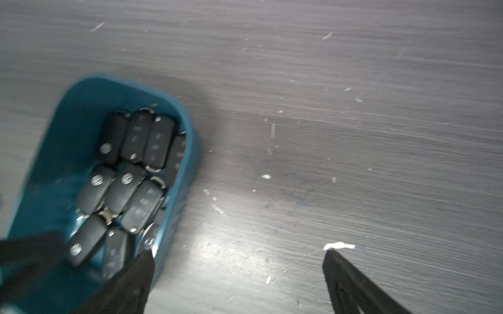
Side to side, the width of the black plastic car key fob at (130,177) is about 3 cm.
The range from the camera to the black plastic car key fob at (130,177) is 22 cm.
